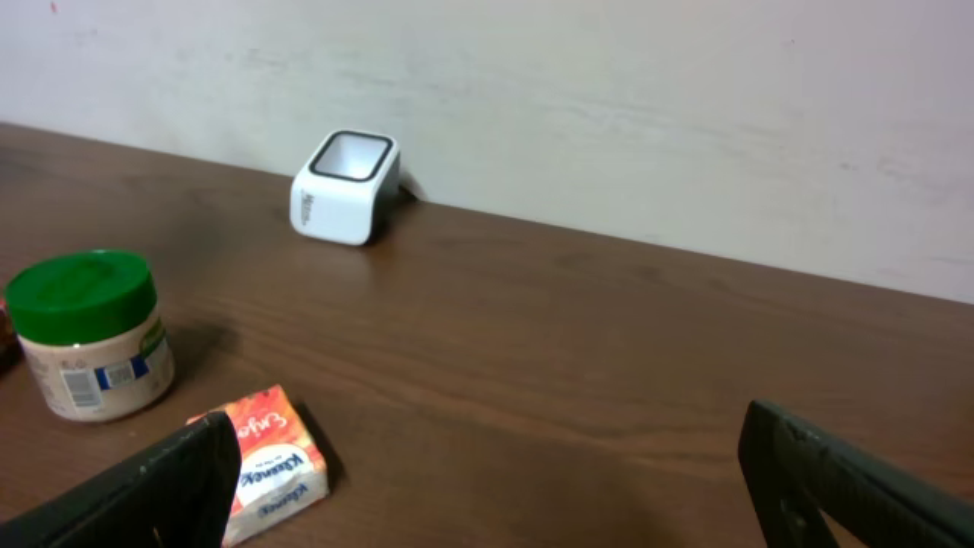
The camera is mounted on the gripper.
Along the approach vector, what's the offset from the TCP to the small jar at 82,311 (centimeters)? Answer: 14.5 cm
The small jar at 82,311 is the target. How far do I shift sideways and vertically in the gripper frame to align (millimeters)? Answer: left: 205 mm, down: 51 mm
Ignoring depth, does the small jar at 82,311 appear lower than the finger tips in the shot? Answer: no
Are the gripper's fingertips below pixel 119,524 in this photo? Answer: no
